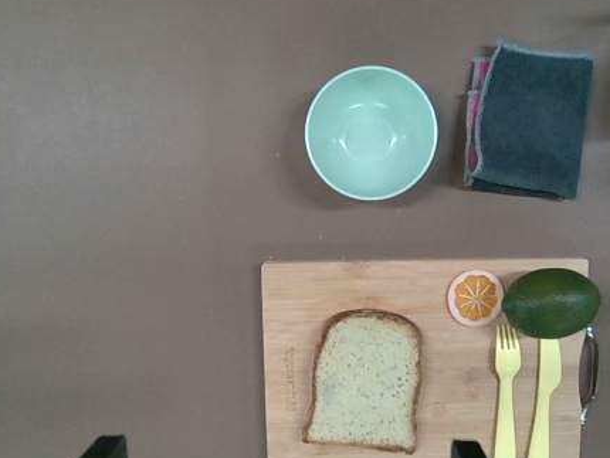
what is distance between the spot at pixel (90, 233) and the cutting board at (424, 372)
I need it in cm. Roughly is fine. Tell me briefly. I get 37 cm.
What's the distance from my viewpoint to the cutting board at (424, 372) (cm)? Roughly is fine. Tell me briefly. Close to 55 cm.
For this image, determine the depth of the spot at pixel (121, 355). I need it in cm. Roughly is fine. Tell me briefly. 58 cm or so.
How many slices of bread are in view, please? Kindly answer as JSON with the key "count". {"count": 1}
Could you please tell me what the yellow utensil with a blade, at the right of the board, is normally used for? Cutting or spreading food
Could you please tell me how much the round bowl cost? I can't tell its price from the photo.
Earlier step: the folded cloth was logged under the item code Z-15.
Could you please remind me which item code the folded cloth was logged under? Z-15
